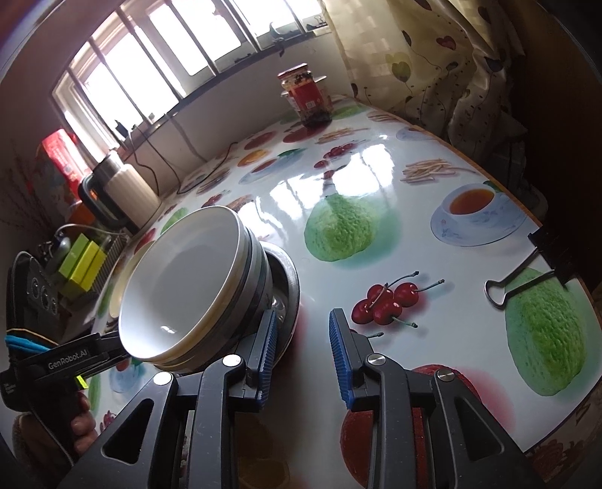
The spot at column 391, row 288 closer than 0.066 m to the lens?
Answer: No.
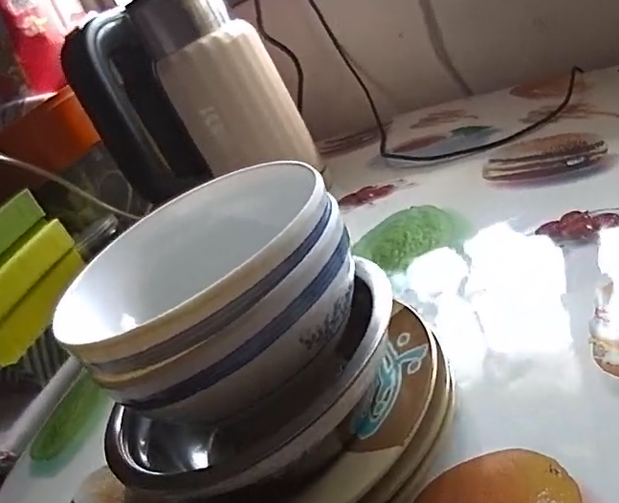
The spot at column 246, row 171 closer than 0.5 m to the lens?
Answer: Yes.
